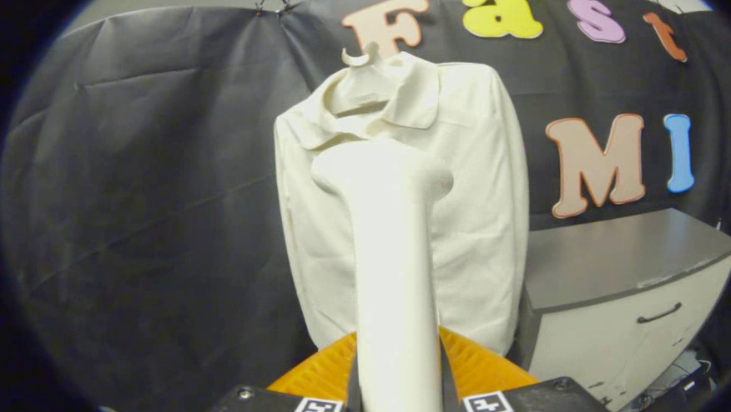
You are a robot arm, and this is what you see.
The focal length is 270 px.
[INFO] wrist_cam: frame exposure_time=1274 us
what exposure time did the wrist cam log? The log shows an exposure time of 1274 us.
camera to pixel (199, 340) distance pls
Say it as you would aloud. eighteen inches
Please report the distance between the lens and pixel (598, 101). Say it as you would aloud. nineteen inches
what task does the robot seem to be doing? handling a garment, maybe hanging it up
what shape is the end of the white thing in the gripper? a wide T shape with rounded ends
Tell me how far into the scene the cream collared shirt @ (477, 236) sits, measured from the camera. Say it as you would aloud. fourteen inches
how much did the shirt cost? can't tell from the photo
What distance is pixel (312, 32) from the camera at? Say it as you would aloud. twenty-nine inches
